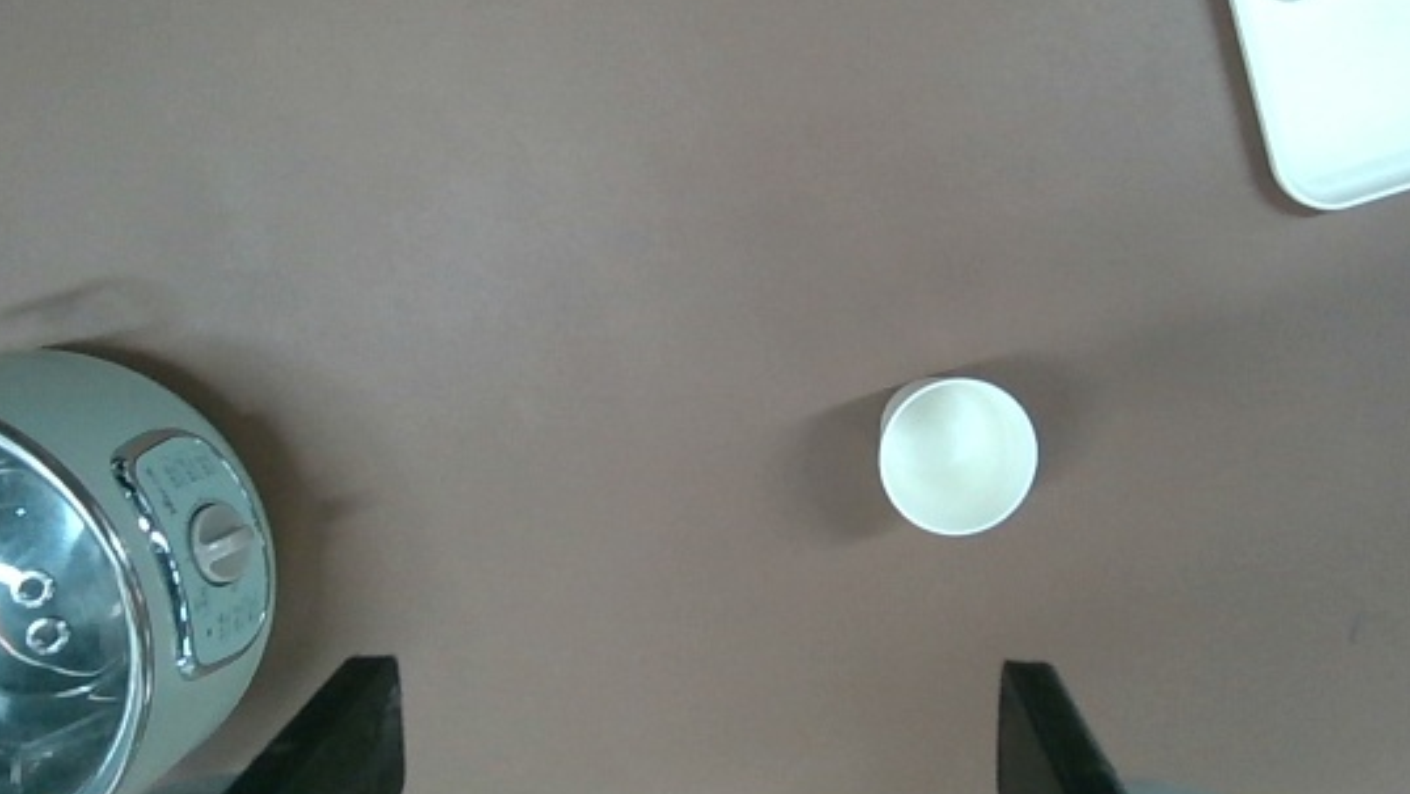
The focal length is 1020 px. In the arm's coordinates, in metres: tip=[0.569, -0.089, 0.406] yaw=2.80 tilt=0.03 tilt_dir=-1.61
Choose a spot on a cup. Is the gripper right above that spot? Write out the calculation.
Cup: at (960, 449)
Where the gripper would land: (753, 400)
Gap right in the image ≈ 0.105 m
Gap up in the image ≈ -0.020 m
Image right, in the arm's axes = (cos(yaw), sin(yaw)) = (cos(2.80), sin(2.80)) = (-0.942, 0.335)
Image up, in the arm's axes = (-sin(yaw), cos(yaw)) = (-0.335, -0.942)
Move = gap right × image right + gap up × image up = 0.105 × (-0.942, 0.335) + (-0.020) × (-0.335, -0.942) = (-0.092, 0.054) m
New position = tip + move = (0.569, -0.089) + (-0.092, 0.054) = (0.477, -0.035) m
Distance to move = √((-0.092)² + 0.054²) = 0.107 m
Lined up (within 0.02 m)? 0.107 ≥ 0.02, so no
